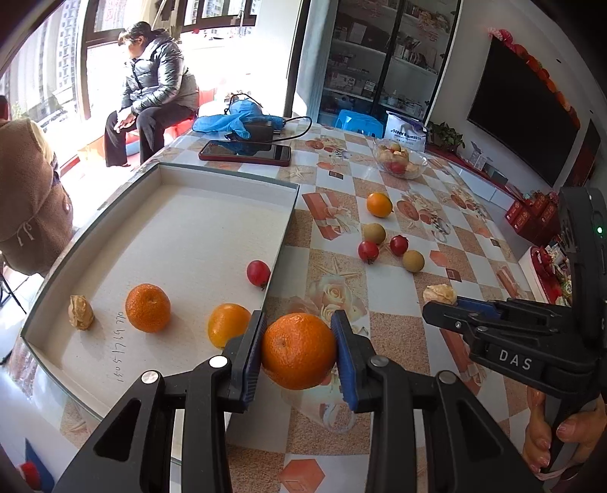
### Order point [400, 294] and point [311, 390] by distance to the camera: which is closest?
point [311, 390]

### Which one's nearer, point [203, 293] or point [380, 209]?
point [203, 293]

### Under 40 centimeters from the camera, point [103, 219]? (yes/no)
yes

### depth from camera for point [308, 296]
[centimeters]
~21.1 centimeters

### Find the depth of point [394, 211]. [centimeters]
~33.4 centimeters

### Tell me how far it is between point [400, 294] and point [103, 219]. [centimeters]
~33.8 centimeters

